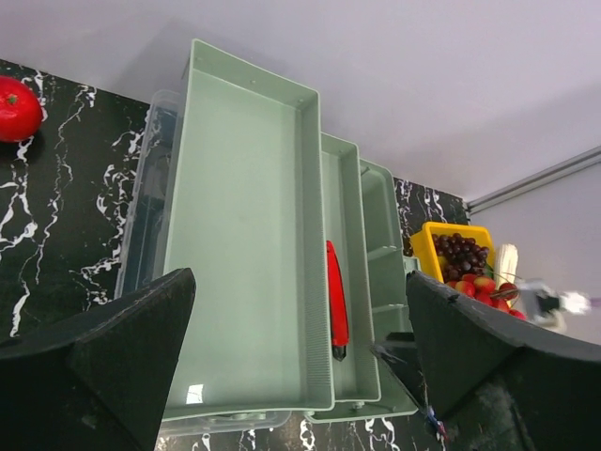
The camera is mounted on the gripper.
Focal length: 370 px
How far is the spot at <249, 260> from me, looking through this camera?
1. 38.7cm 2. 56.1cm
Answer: 1.
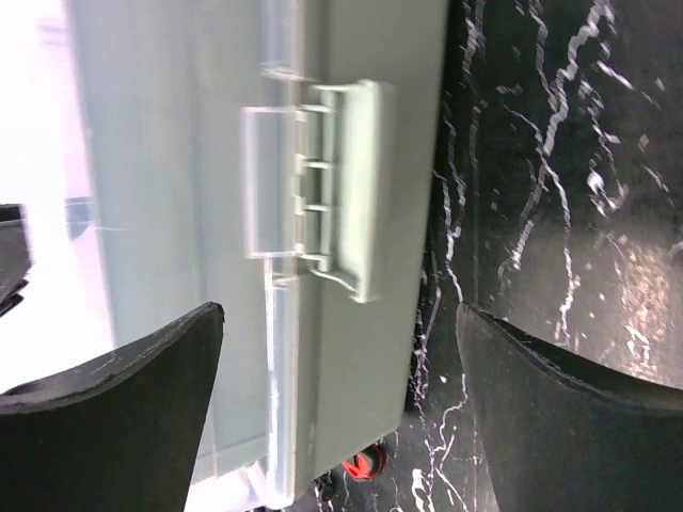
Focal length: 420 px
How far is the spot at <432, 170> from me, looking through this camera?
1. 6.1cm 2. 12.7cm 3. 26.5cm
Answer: 3.
